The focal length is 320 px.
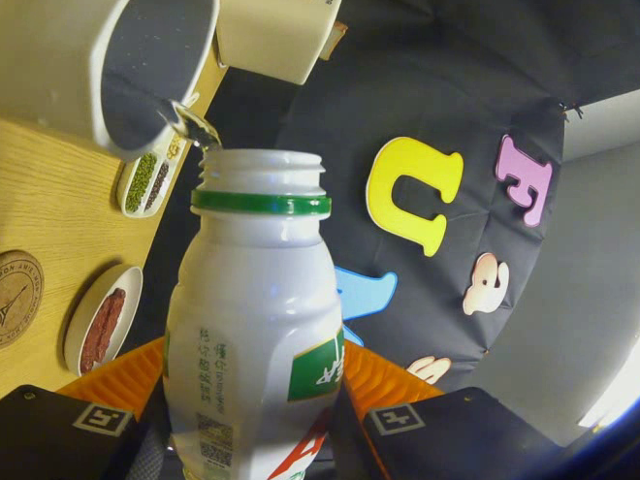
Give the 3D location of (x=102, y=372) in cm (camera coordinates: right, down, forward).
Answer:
(-7.5, 5.9, 8.7)

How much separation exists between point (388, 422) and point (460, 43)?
1.29 meters

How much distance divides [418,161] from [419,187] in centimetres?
8.7

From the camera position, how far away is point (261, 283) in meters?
0.08

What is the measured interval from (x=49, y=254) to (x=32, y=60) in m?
0.22

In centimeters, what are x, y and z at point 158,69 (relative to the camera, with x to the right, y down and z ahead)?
(-5.8, -7.3, 9.1)

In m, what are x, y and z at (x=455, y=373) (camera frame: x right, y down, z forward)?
(0.561, 0.607, 1.077)

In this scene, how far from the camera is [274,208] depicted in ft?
0.26

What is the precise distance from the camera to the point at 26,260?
14.3 cm

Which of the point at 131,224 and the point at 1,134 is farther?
the point at 131,224

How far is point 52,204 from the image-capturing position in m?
0.17

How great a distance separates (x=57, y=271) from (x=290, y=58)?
458 millimetres

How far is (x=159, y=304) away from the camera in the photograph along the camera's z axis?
0.72 m

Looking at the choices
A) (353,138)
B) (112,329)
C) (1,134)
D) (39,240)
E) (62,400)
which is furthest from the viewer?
(353,138)

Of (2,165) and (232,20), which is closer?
(2,165)

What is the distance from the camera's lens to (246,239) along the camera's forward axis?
0.08m

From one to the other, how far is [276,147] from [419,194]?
17.21 inches

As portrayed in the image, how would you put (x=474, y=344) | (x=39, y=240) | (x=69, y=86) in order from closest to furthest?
(x=69, y=86) → (x=39, y=240) → (x=474, y=344)

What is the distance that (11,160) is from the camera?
0.362ft

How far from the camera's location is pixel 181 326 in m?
0.08

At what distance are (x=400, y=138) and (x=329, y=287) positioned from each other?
86.0 centimetres

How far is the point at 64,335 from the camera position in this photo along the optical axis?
0.23 m

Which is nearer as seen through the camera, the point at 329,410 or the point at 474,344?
the point at 329,410
